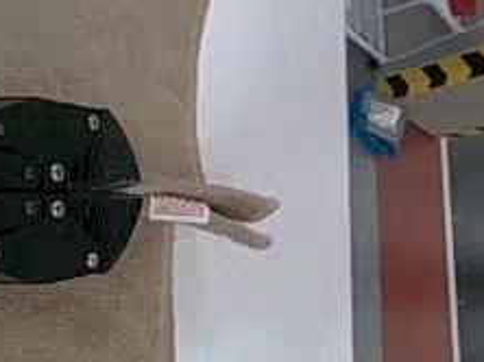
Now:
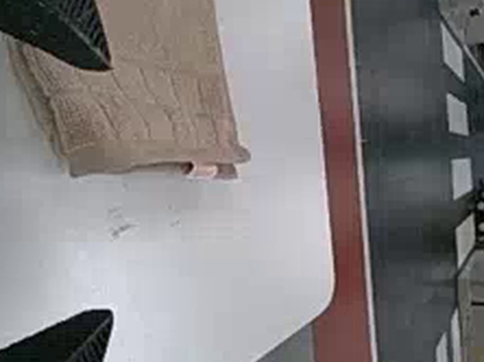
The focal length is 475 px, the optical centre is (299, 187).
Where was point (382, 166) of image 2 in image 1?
[478, 326]
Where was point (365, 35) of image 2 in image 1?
[463, 189]
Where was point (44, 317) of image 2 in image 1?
out of view
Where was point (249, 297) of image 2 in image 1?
out of view
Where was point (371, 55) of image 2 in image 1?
[470, 208]
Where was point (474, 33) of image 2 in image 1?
out of view
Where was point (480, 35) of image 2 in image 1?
out of view
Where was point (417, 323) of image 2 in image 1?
out of view
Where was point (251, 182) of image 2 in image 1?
out of view
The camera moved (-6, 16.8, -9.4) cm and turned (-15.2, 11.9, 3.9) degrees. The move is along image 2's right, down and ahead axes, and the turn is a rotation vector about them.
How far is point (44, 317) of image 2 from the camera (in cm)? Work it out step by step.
Match in image 1: out of view, so can't triangulate
Depth by eye ≈ 24.8 cm
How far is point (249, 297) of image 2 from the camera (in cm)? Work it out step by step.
Match in image 1: out of view, so can't triangulate
Depth by eye ≈ 42.0 cm
